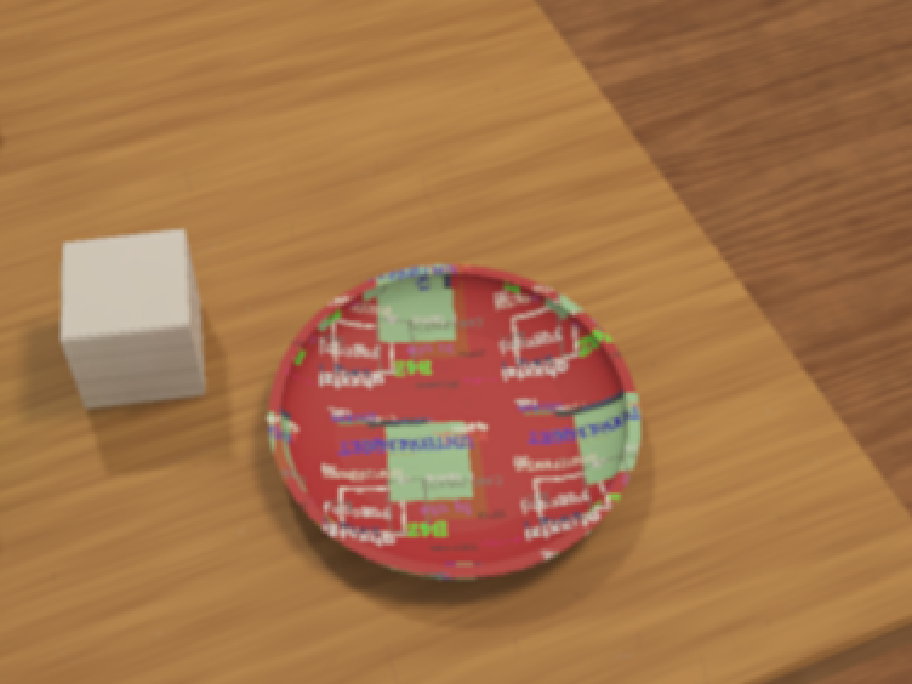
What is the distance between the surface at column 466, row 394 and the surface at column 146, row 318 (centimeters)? 12.8
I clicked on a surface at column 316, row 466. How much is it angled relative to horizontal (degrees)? 26
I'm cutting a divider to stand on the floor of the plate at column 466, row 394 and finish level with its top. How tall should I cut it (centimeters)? 1.4
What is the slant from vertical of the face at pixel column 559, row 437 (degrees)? 88
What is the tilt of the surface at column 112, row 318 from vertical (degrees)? 89
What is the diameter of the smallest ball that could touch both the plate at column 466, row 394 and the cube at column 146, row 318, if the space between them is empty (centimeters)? 2.9
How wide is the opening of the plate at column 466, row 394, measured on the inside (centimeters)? 13.1
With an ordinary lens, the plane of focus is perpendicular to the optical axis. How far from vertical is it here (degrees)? 54
